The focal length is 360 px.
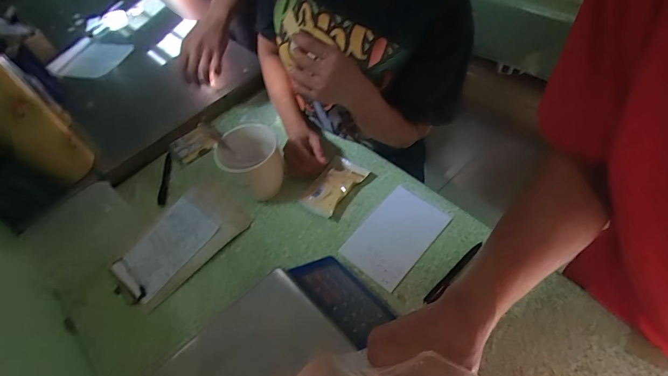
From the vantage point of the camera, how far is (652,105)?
232 mm

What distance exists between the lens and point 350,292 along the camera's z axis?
49.6 cm

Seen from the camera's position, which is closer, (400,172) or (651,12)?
(651,12)

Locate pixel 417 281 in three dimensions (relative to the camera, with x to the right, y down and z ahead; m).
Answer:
(0.125, 0.140, 0.540)

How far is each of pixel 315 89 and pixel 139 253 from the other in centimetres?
41.0

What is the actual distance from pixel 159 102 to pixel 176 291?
1.733 ft

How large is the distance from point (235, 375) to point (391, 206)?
1.160 feet

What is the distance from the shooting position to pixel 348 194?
64.4 cm

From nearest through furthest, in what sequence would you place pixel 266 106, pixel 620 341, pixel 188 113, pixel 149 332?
pixel 620 341 → pixel 149 332 → pixel 266 106 → pixel 188 113

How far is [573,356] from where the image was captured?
464 millimetres

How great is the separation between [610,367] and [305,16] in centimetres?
64.4

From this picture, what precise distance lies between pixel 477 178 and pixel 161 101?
121.9cm

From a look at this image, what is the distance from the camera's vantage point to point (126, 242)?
2.038ft

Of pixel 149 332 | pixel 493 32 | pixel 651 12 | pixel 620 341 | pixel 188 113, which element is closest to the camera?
pixel 651 12

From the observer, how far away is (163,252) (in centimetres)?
60.1

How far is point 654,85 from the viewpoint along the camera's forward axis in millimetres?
223

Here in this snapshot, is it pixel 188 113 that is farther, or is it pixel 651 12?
pixel 188 113

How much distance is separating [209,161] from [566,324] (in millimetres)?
645

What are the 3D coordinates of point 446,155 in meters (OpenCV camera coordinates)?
(0.487, -0.141, 1.566)

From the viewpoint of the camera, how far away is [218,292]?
568 millimetres

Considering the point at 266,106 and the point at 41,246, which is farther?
the point at 266,106

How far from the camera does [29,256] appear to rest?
1.906 ft

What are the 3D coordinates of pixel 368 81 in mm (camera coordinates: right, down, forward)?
(52, -160, 544)
